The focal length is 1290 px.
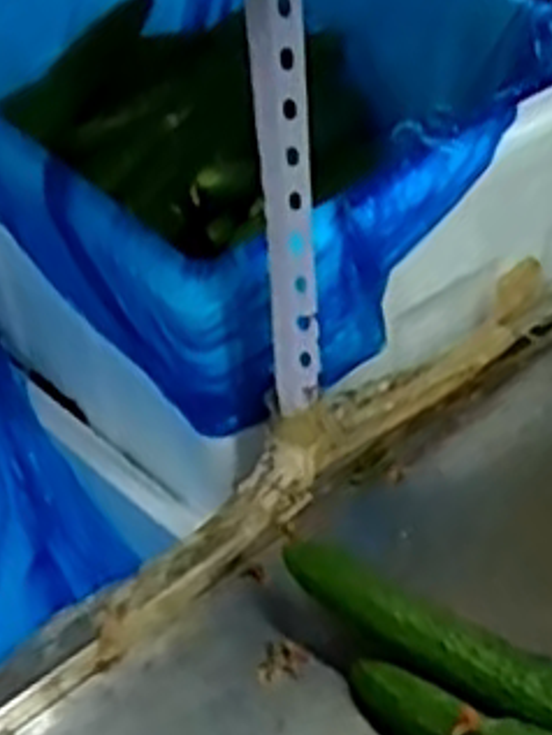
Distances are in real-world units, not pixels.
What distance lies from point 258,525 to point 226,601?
4.8 cm

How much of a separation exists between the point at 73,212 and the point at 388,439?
232mm

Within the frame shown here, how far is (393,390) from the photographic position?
80.9 cm

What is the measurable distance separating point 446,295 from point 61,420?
11.94 inches

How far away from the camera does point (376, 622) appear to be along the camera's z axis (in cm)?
61.5

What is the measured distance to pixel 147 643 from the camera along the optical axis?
2.260ft

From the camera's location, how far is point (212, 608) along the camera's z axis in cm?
71.0

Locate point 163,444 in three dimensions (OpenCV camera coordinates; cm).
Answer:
(-8.0, 5.4, 91.1)

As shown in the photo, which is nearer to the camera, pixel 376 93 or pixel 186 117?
pixel 186 117

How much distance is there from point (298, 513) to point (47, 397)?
0.281 metres

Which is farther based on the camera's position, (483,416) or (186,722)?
(483,416)

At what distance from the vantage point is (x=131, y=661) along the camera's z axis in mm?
683

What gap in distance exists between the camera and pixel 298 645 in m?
0.688

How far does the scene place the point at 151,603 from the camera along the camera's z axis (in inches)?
27.28

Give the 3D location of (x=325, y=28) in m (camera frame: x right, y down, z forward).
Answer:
(0.040, -0.268, 1.078)

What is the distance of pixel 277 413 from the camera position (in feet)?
2.402

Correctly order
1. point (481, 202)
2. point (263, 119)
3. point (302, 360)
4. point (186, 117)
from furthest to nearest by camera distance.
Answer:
point (186, 117) → point (481, 202) → point (302, 360) → point (263, 119)

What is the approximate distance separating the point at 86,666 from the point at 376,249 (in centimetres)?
29.3

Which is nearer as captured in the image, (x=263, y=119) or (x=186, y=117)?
(x=263, y=119)

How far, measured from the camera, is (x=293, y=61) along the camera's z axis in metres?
0.624

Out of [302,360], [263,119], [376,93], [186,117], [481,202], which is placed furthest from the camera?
[376,93]

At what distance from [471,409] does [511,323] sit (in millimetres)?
66

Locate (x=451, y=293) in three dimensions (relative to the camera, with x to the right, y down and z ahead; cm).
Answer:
(11.3, -4.7, 84.4)
